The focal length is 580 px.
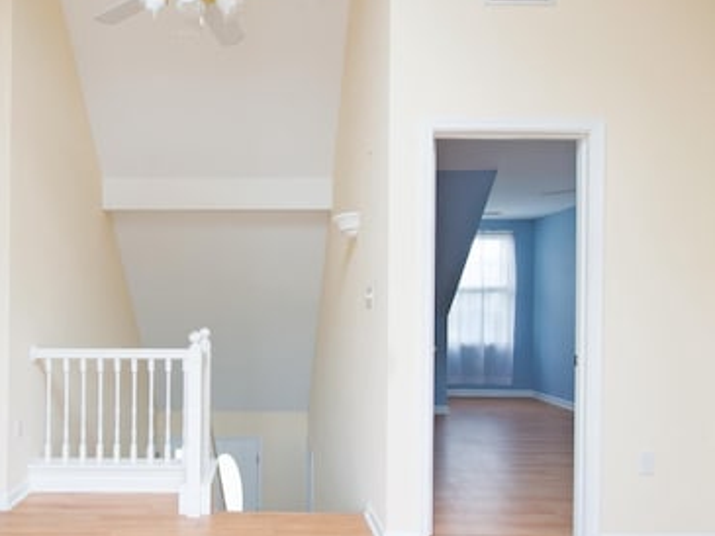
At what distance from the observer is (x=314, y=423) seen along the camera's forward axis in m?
6.35

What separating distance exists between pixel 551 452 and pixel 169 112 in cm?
451

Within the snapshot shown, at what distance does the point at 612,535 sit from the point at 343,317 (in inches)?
87.4

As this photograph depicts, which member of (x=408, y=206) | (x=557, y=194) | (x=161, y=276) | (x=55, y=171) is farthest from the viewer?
(x=557, y=194)

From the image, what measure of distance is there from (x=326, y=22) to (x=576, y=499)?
3.55 metres

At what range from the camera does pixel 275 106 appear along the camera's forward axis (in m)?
4.70

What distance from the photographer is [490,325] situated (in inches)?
373

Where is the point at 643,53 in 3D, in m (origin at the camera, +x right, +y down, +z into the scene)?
(1.43, -1.08, 3.30)

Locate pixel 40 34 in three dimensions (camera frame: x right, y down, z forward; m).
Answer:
(-2.10, -1.55, 3.72)

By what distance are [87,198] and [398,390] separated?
305cm

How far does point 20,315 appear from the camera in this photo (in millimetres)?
3346

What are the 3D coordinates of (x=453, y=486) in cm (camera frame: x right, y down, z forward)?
(67, 159, 427)

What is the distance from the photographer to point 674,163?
10.8 ft

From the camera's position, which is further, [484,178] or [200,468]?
[484,178]

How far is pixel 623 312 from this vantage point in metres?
3.20

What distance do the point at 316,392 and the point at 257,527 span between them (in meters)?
3.15

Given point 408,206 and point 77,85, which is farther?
point 77,85

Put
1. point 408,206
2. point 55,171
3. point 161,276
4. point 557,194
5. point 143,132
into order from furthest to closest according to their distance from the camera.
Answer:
1. point 557,194
2. point 161,276
3. point 143,132
4. point 55,171
5. point 408,206

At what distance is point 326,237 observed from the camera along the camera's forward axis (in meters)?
5.48

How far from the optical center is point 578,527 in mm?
3182

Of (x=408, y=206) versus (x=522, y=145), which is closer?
(x=408, y=206)

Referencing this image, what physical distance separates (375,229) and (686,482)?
6.77ft

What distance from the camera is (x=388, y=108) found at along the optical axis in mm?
3119
